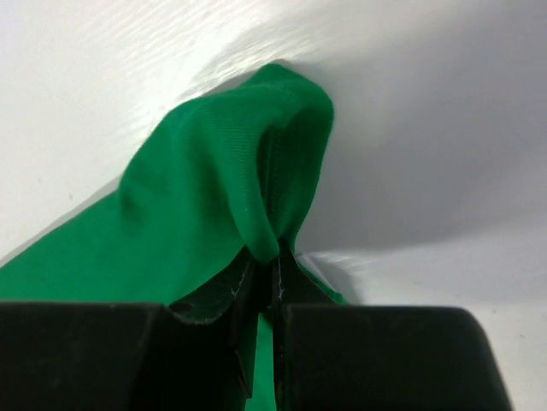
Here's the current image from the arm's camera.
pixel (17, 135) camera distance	0.15m
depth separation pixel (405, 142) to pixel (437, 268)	0.02m
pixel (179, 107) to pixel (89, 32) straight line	0.04m
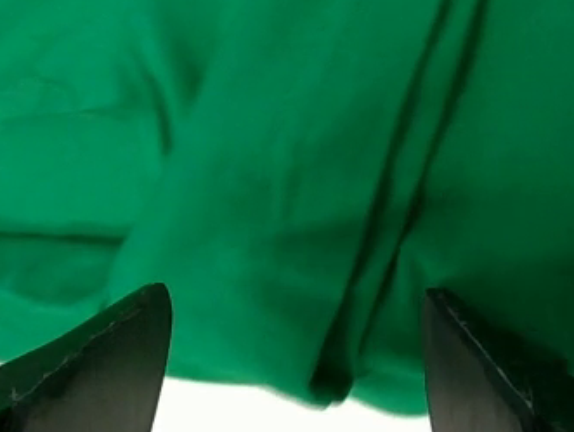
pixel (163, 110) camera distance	0.19m
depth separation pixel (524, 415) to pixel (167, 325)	0.07m
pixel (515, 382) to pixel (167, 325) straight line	0.08m
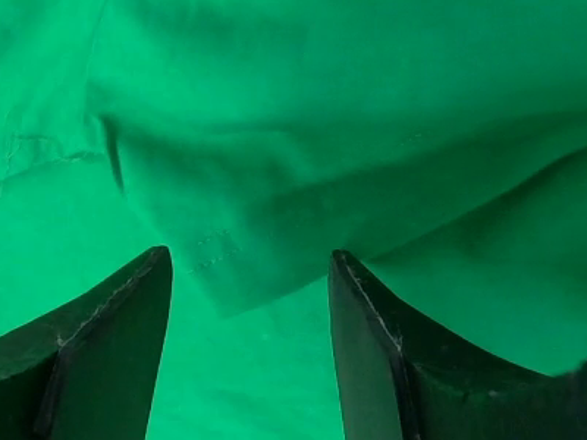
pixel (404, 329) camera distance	0.09m
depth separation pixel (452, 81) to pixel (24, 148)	0.08m
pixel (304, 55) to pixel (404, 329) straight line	0.08m
